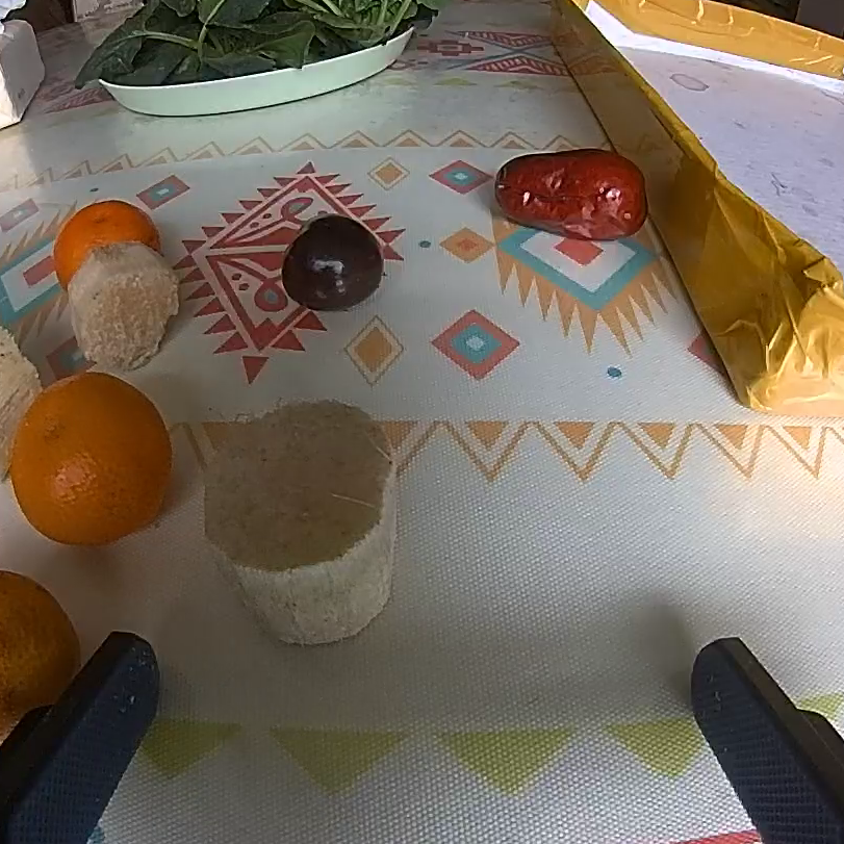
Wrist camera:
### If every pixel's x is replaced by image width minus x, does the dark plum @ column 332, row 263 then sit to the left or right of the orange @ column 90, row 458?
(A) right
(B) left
(B) left

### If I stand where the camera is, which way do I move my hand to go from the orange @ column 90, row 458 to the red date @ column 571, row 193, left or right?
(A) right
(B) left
(A) right

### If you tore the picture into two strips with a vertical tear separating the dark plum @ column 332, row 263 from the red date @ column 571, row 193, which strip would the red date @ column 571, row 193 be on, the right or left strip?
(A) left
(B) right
(B) right

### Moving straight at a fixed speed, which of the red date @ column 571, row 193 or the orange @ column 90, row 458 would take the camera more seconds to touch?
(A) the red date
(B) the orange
(A) the red date

